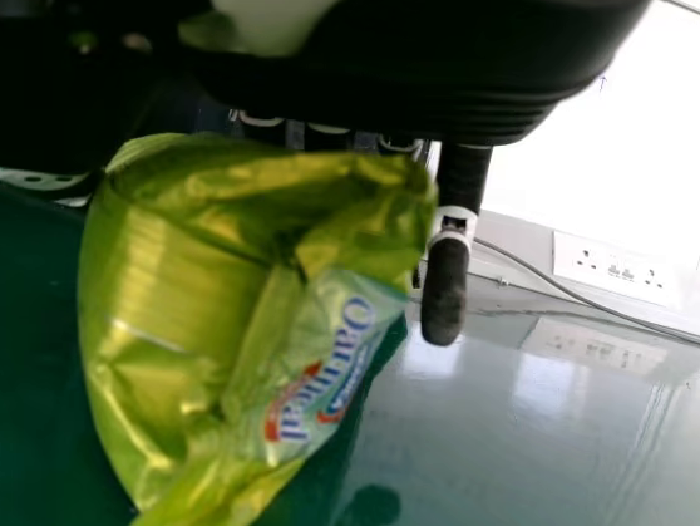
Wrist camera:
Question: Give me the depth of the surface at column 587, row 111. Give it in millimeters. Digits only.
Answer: 698

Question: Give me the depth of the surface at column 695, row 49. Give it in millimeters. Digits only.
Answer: 667

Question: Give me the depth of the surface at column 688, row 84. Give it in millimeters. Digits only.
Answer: 680

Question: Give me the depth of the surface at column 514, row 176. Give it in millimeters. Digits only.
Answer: 711

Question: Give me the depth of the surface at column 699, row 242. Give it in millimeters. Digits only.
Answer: 691

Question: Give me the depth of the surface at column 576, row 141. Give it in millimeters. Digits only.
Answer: 701

